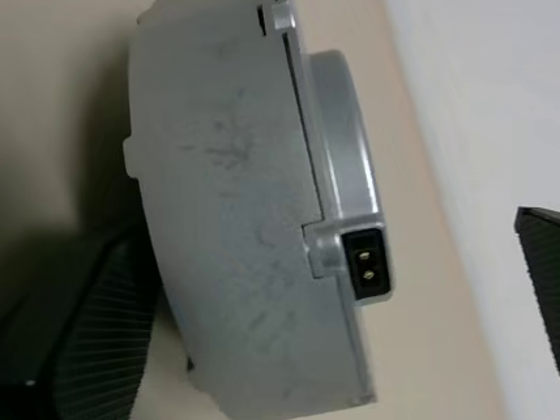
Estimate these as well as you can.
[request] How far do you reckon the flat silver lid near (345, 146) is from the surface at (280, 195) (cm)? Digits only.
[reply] 1.3
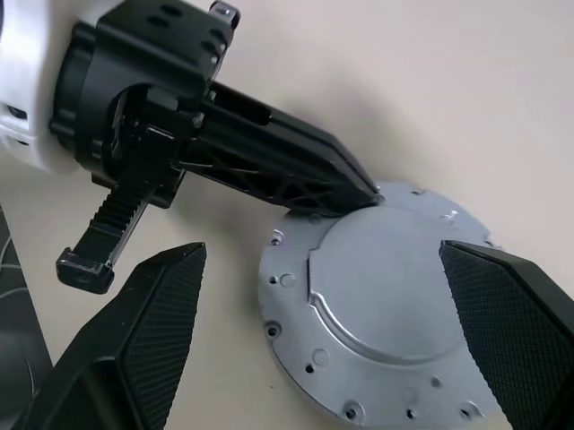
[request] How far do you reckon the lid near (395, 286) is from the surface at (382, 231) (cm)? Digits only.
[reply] 2.2
